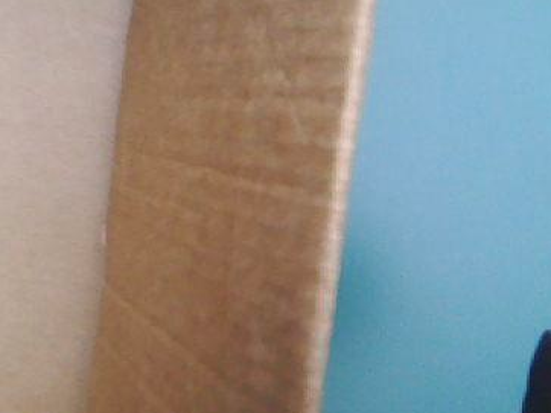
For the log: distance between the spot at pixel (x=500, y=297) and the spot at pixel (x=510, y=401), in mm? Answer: The distance is about 30 millimeters.
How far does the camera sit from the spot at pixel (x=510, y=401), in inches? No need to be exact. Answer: 9 inches.
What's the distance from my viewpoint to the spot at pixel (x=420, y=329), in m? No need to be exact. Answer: Close to 0.22 meters.
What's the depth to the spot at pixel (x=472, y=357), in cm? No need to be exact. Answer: Somewhere near 22 centimeters.
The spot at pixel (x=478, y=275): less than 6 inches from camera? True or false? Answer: false
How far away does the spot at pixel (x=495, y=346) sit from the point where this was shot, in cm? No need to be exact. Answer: About 22 centimeters.
